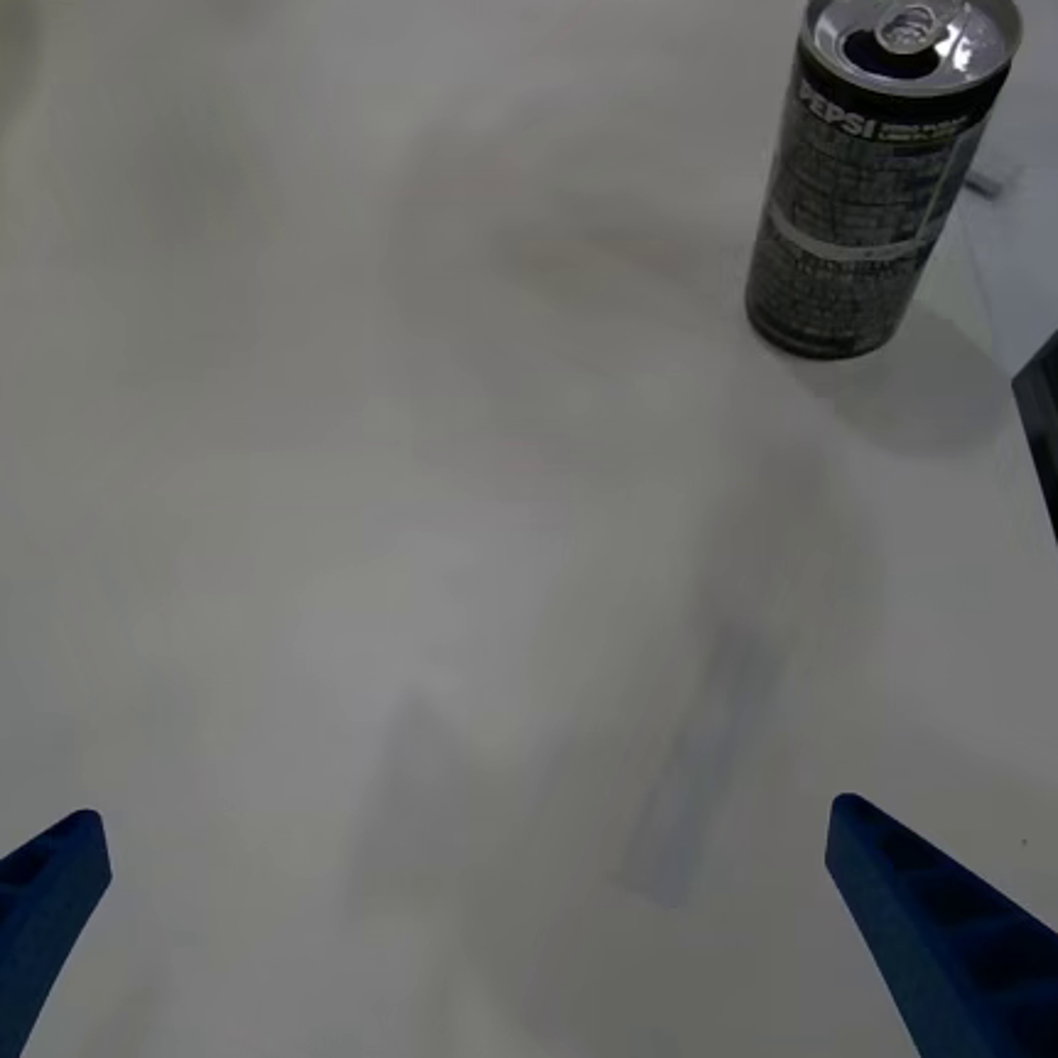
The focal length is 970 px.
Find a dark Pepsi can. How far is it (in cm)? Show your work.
Position in the image: (877, 165)
Edges: (781, 122), (959, 193)
Size in the image = sqrt((959 - 781)**2 + (193 - 122)**2) = 192 px
True size ~ 5.2 cm
Distance from the camera = focal length * true size / size in the image = 970 * 5.2 / 192 = 26.3 cm
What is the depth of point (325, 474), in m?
0.317
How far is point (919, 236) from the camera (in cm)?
27.0
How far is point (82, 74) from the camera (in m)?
0.430
